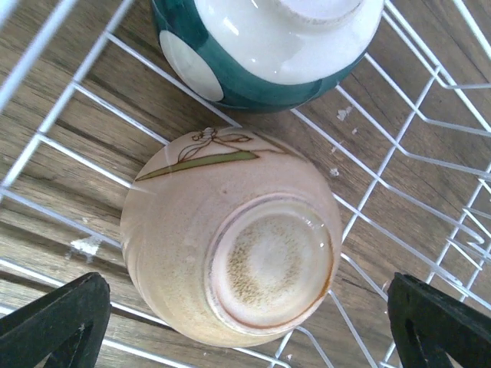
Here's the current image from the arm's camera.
<question>Relative to where the hand is now, is the dish rack at <476, 249> left or right?</question>
<answer>right</answer>
<question>How far into the scene is the dish rack at <476, 249>, counting from the camera (inches)?</question>
<answer>12.6</answer>
